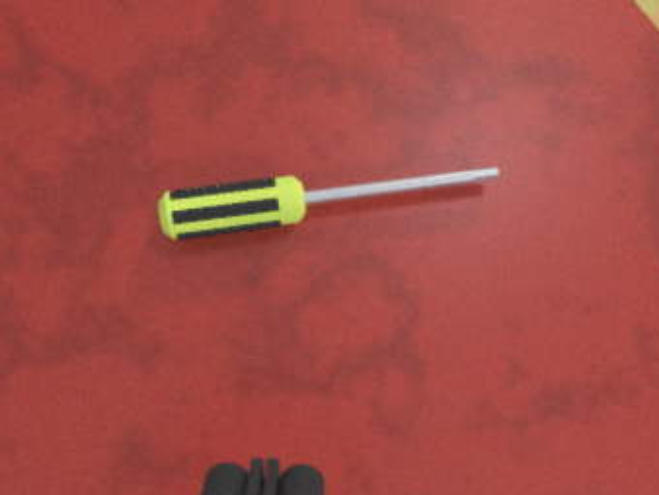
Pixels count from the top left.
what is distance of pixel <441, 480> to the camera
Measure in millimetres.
237 mm
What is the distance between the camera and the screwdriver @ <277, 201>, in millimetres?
235 mm
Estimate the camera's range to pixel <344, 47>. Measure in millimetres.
272 mm
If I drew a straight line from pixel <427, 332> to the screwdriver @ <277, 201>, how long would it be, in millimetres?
78 mm
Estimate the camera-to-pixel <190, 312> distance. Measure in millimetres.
243 mm
